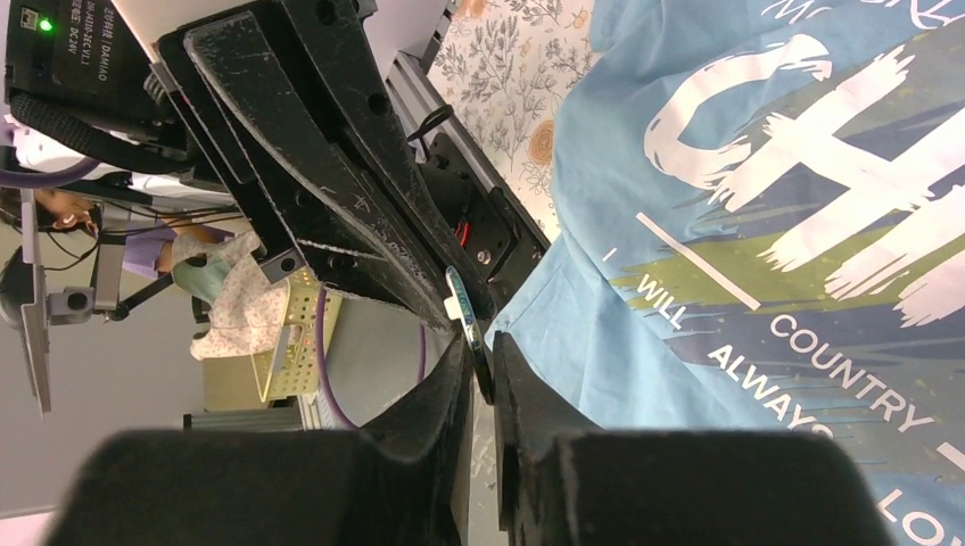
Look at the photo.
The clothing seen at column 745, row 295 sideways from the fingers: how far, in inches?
From here, 5.6in right.
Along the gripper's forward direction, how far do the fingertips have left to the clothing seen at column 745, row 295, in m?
0.083m along the approach axis.
